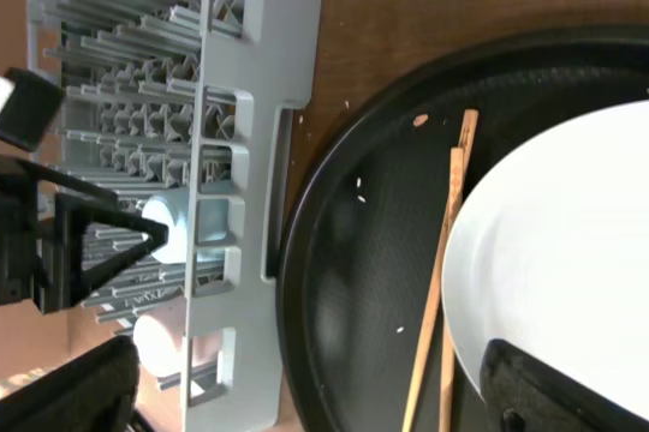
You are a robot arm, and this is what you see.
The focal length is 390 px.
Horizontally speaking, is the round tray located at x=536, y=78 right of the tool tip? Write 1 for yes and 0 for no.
1
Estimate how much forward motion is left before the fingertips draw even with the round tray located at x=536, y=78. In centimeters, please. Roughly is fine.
Approx. 15 cm.
